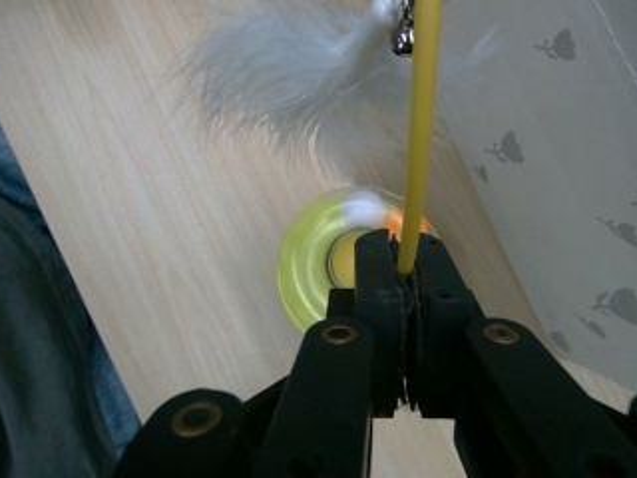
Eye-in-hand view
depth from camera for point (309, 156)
Close to 31.6 cm.
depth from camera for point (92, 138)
Close to 32.3 cm.
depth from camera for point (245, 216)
Close to 31.6 cm.
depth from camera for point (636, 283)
Close to 17.8 cm.
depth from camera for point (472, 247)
Close to 30.8 cm.
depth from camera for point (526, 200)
Close to 23.8 cm.
